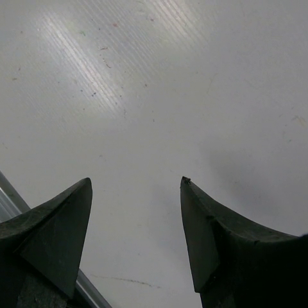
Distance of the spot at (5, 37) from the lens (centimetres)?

29.8 centimetres

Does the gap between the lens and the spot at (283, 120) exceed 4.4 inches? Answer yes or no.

yes

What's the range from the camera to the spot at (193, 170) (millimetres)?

293 millimetres

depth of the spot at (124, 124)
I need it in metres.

0.295 metres

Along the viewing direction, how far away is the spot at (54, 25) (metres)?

0.284 metres

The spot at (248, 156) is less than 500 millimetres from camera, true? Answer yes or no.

yes

